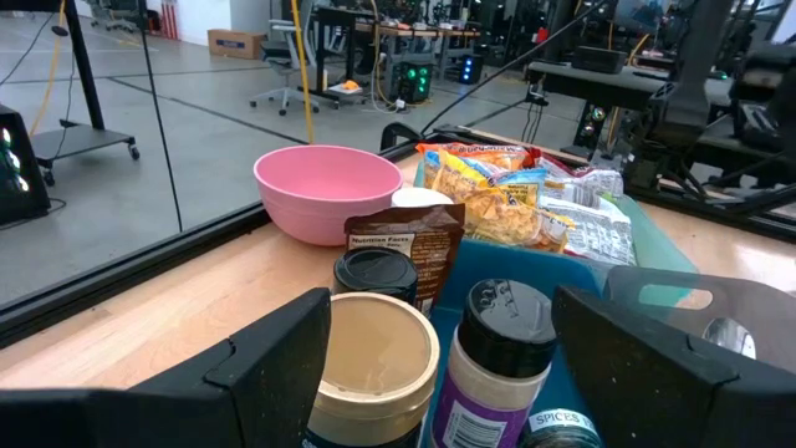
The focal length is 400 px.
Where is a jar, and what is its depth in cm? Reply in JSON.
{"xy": [504, 335], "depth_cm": 16.6}
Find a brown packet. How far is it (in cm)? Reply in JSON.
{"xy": [421, 230], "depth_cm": 24.9}
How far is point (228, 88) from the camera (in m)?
4.772
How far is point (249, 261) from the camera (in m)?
0.382
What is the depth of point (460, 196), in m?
0.339
